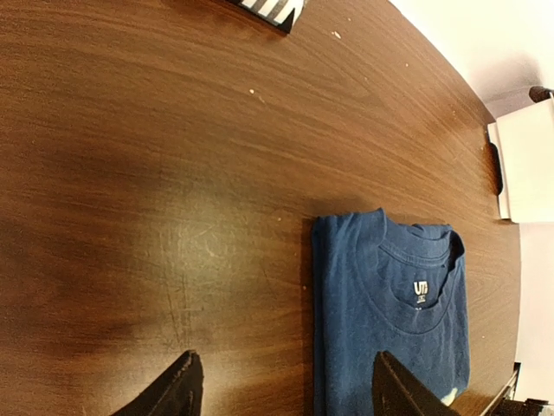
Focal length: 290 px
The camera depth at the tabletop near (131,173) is fourteen centimetres.
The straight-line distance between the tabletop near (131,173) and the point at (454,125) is forty-six centimetres.
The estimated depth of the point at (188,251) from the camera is fifteen centimetres.
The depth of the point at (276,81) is twenty centimetres.
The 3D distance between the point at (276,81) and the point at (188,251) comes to fourteen centimetres.
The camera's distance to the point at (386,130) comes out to twenty-eight centimetres.
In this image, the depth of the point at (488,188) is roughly forty-seven centimetres.
